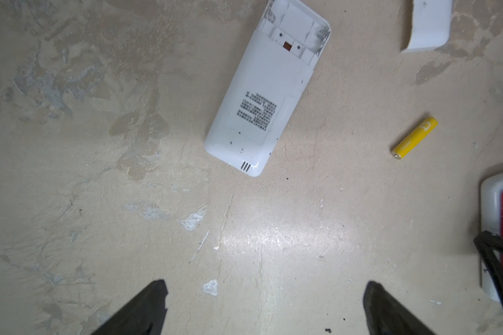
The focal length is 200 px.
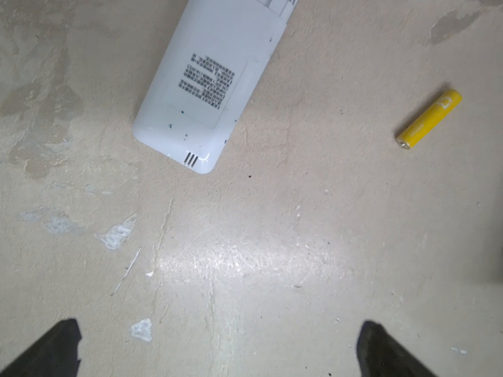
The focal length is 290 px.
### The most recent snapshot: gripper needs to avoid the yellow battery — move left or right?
left

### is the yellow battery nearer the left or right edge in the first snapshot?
right

